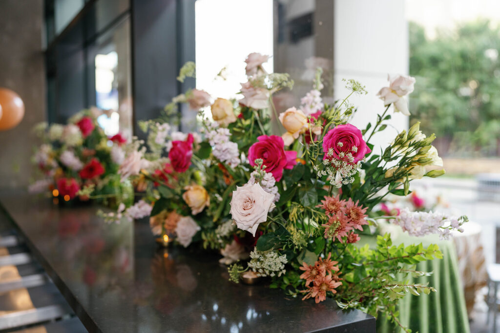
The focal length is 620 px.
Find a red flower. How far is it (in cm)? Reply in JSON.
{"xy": [272, 154], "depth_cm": 109.2}
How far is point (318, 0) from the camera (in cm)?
146.0
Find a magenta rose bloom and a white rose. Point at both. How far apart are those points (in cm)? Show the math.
Magenta rose bloom: pixel (345, 144), depth: about 99.1 cm
White rose: pixel (250, 206), depth: about 101.2 cm
Difference across the image: about 18.2 cm
Depth difference = 101.2 - 99.1 = 2.1 cm
Straight-line distance = sqrt(difference across the image^2 + depth difference^2) = sqrt(18.2^2 + 2.1^2) = 18.3 cm
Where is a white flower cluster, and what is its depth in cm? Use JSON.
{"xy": [428, 223], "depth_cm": 105.1}
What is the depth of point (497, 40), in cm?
151.4
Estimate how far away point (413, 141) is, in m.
1.05
